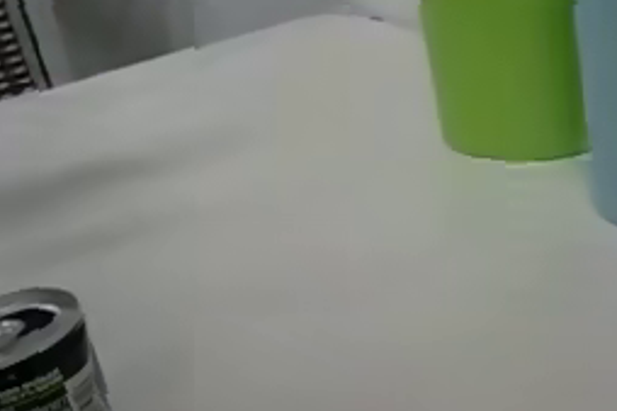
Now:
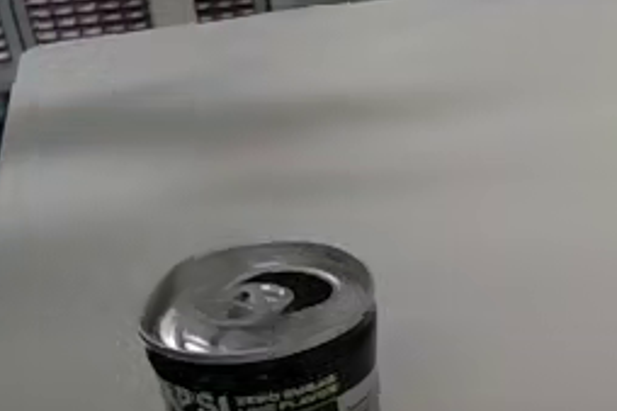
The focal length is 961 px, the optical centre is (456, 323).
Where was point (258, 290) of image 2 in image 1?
[1, 326]
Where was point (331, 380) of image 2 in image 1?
[56, 372]
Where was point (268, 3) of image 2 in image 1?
[42, 68]
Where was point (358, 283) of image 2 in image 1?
[71, 307]
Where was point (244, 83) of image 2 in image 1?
[10, 164]
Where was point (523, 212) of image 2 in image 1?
[254, 237]
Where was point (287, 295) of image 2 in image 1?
[21, 324]
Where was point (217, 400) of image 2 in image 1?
out of view
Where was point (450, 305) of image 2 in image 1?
[195, 321]
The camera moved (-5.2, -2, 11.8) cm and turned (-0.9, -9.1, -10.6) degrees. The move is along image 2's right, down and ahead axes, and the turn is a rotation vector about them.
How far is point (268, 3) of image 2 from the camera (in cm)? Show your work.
In image 1: (42, 68)
Lens distortion: small
Without the rotation = (42, 68) rotated by (0.9, 9.1, 10.6) degrees = (262, 10)
Shift in y = 10 - 3 = 7 px, too small to triangulate
Depth ≈ 333.8 cm
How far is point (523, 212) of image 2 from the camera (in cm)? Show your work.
In image 1: (254, 237)
Lens distortion: small
Without the rotation = (254, 237) rotated by (0.9, 9.1, 10.6) degrees = (429, 202)
Shift in x = 429 - 523 = -94 px
Pixels from centre = 429 - 456 = -27 px
Depth = (focal length * move right - pixels from centre * move ahead) / shift = (961 * (-5.2) - (-27) * 11.8) / (-94) = (-4997.2 - (-318.6)) / (-94) = -4678.6 / (-94) = 49.8 cm
